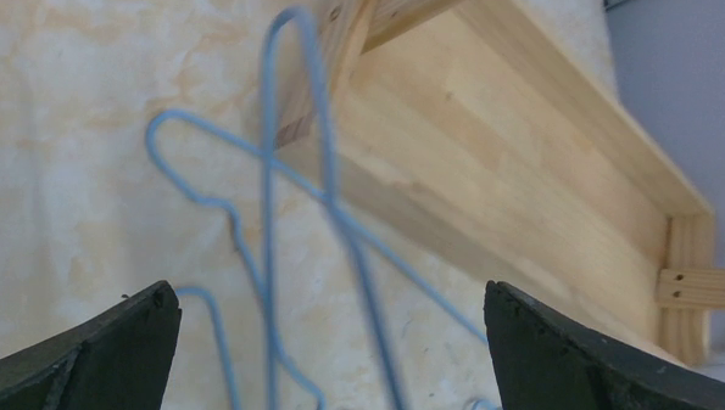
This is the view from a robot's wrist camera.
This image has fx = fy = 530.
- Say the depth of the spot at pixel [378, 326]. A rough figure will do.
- Roughly 39 centimeters.
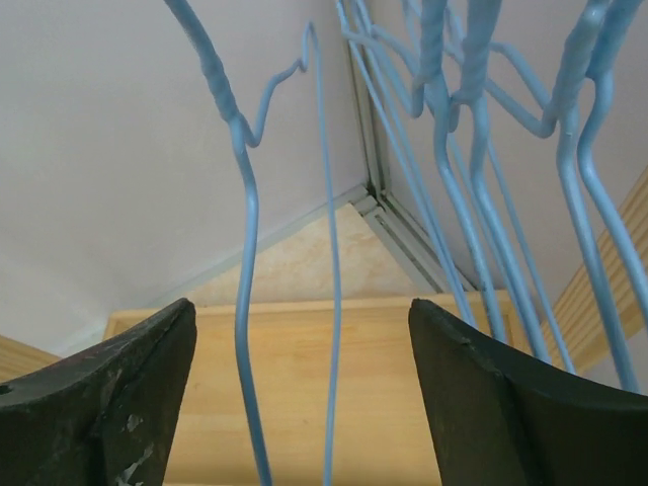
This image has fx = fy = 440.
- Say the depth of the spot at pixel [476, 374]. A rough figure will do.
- Roughly 9 centimeters.
